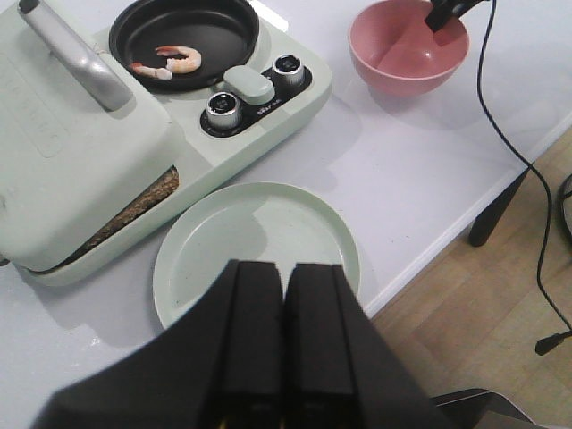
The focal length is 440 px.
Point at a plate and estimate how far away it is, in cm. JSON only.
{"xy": [279, 223], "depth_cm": 43.1}
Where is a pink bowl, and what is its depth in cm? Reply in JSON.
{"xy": [402, 58], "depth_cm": 54.1}
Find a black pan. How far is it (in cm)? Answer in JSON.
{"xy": [217, 27], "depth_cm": 52.7}
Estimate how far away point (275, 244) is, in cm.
41.8
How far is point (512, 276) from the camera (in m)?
1.24
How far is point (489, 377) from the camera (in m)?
1.10
